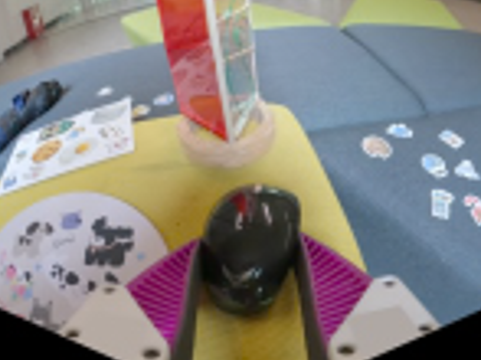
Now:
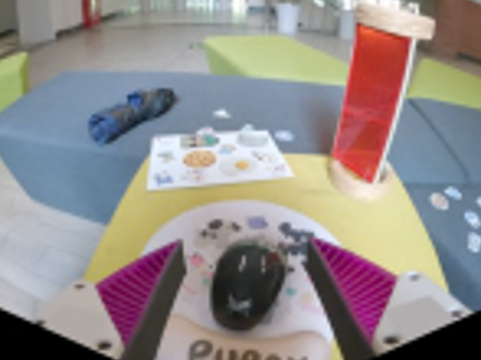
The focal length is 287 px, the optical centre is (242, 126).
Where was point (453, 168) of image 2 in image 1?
[401, 98]
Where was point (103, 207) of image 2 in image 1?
hidden
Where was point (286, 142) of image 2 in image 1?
[162, 107]
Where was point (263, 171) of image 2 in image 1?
[100, 151]
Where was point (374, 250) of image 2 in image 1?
hidden
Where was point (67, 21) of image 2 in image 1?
[11, 39]
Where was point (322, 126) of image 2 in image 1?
hidden
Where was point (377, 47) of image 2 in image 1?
out of view
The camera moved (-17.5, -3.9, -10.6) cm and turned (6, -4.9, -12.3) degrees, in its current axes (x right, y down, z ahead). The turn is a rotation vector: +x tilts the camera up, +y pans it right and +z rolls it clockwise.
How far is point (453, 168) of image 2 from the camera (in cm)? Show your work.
Match in image 1: (401, 98)
Lens distortion: too large to triangulate
Depth by eye ≈ 52.2 cm
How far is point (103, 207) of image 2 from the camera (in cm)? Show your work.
Match in image 1: hidden, so can't triangulate
Depth by eye ≈ 70.1 cm
